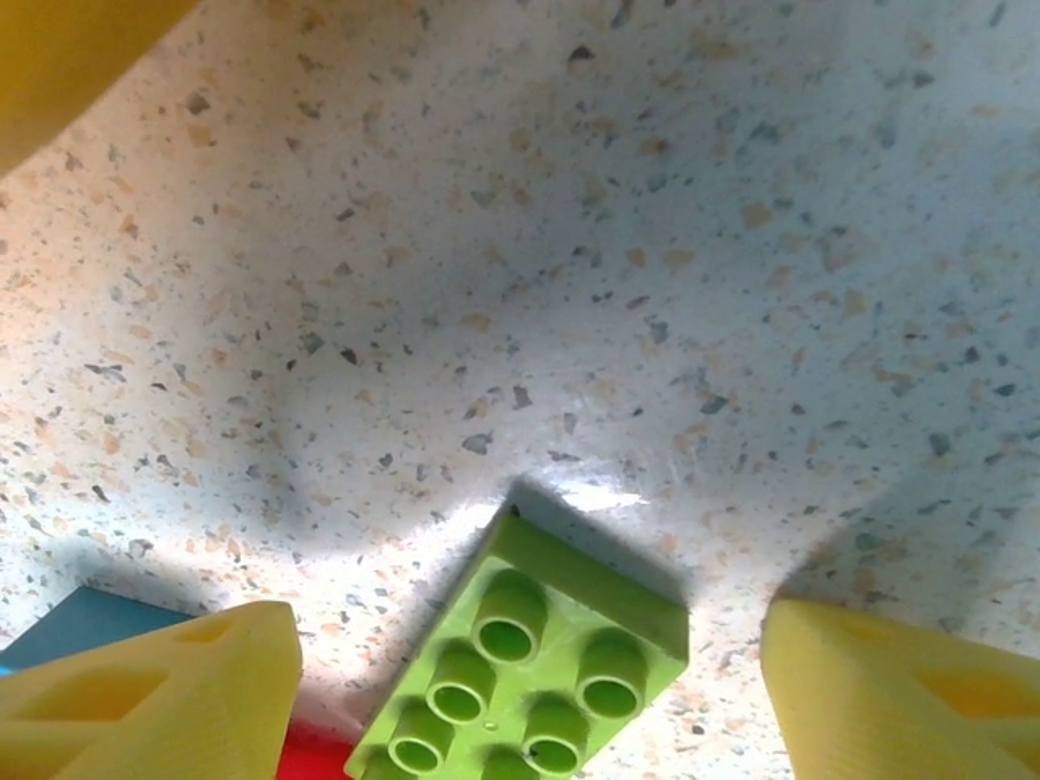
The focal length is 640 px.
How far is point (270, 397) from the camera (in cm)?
9.3
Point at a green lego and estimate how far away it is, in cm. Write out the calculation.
Position in the image: (550, 649)
Edges: (429, 637), (605, 744)
Size in the image = sqrt((605 - 429)^2 + (744 - 637)^2) = 206 px
Real size ≈ 3.0 cm
Depth = focal length * real size / size in the image = 640 * 3.0 / 206 = 9.3 cm
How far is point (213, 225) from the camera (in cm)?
8.3
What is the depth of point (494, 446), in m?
0.088
